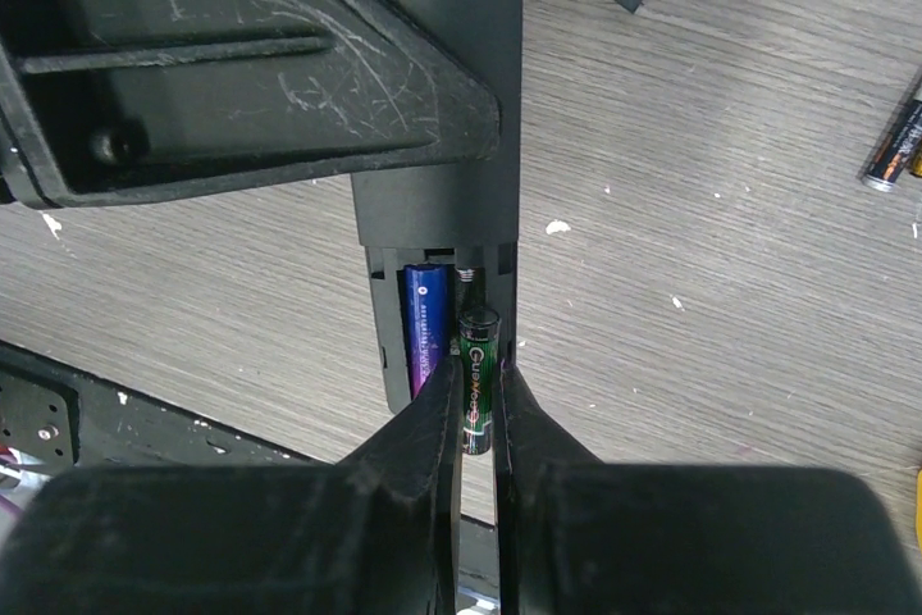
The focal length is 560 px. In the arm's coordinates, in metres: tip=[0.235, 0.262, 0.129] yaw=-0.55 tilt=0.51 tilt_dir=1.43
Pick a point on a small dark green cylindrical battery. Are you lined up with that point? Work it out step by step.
Small dark green cylindrical battery: pixel (478, 323)
Going straight down, the gripper lands at: (541, 245)
Offset right in the picture ≈ 0.002 m
Offset up in the picture ≈ 0.018 m, after correcting for the viewing angle (in raw pixels, the point is below the landing spot)
Picture right, in the arm's axes = (cos(yaw), sin(yaw)) = (cos(-0.55), sin(-0.55)) = (0.853, -0.523)
Picture up, in the arm's axes = (-sin(yaw), cos(yaw)) = (0.523, 0.853)
Move = offset right * picture right + offset up * picture up = 0.002 * (0.853, -0.523) + 0.018 * (0.523, 0.853) = (0.011, 0.014) m
Goal = tip + move = (0.235, 0.262) + (0.011, 0.014) = (0.246, 0.276) m
Length of the move = sqrt(0.011^2 + 0.014^2) = 0.018 m
Lined up (within 0.02 m)? 0.018 < 0.02, so yes
